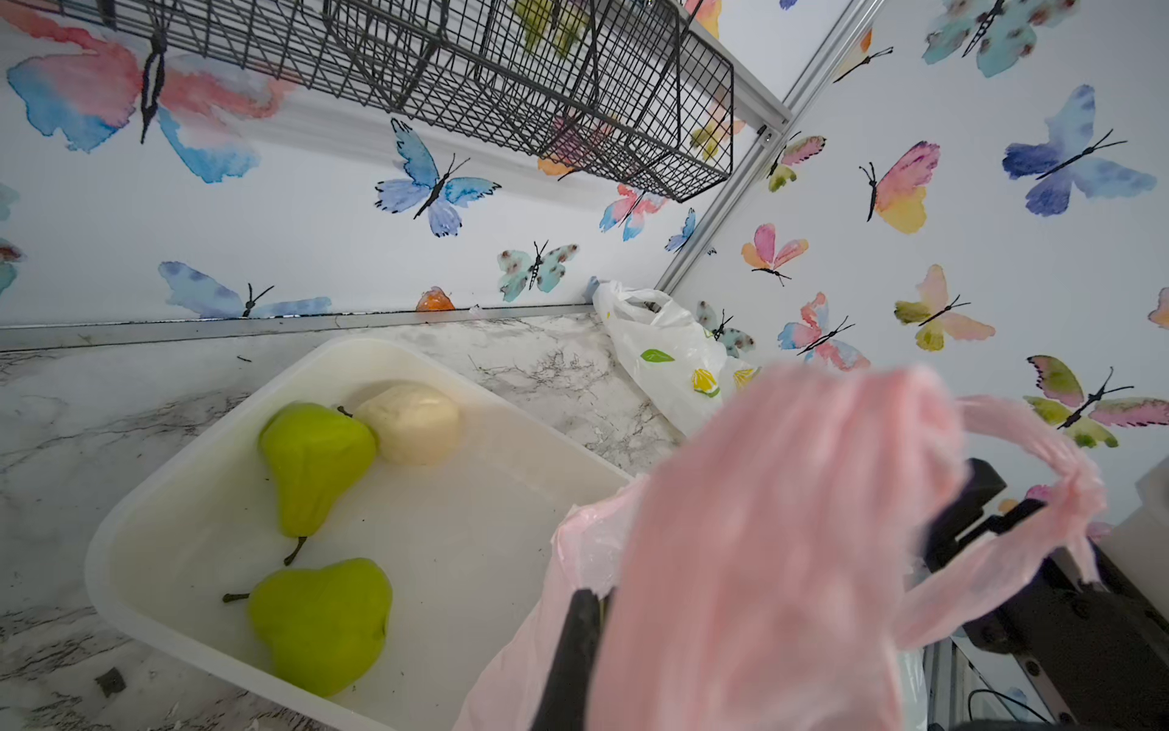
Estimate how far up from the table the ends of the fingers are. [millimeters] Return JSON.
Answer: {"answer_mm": 282}
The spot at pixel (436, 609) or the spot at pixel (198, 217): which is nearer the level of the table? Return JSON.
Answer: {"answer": "spot at pixel (436, 609)"}
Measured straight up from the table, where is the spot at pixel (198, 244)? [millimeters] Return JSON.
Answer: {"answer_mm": 71}
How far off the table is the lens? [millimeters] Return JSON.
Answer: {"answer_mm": 370}
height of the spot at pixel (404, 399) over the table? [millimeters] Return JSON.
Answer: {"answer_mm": 62}
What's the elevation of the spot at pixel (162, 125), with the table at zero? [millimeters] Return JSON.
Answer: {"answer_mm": 163}
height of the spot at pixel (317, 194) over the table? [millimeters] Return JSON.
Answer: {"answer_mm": 129}
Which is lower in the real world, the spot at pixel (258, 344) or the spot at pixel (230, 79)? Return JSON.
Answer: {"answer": "spot at pixel (258, 344)"}
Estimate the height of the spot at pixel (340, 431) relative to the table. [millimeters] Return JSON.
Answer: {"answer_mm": 60}
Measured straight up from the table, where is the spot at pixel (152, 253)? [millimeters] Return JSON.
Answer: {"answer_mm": 61}
